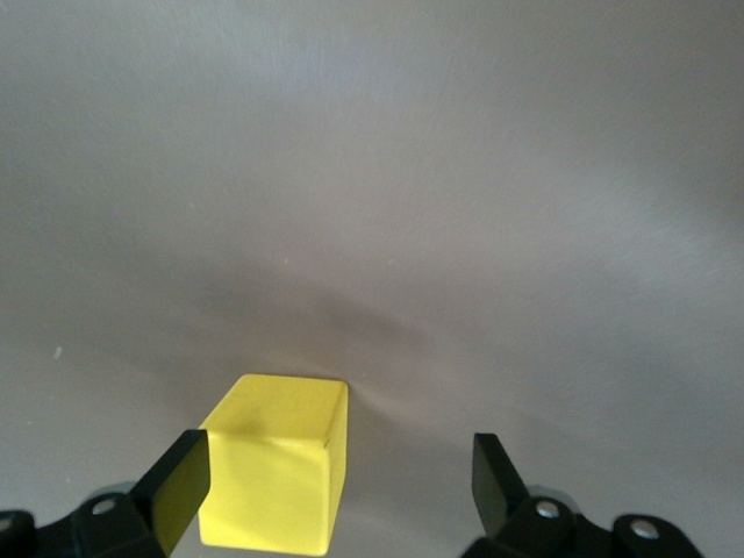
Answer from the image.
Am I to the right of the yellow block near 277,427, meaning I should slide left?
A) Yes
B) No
A)
